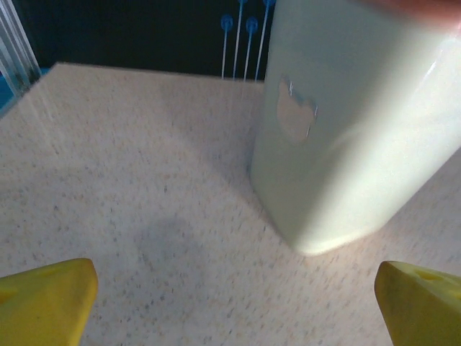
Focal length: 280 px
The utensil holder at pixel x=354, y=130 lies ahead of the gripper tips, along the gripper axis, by 9.1 cm.
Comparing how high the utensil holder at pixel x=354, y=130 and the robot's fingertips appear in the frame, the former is higher.
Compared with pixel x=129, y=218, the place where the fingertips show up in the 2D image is lower.
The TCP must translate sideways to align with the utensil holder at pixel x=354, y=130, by 7.0 cm right.
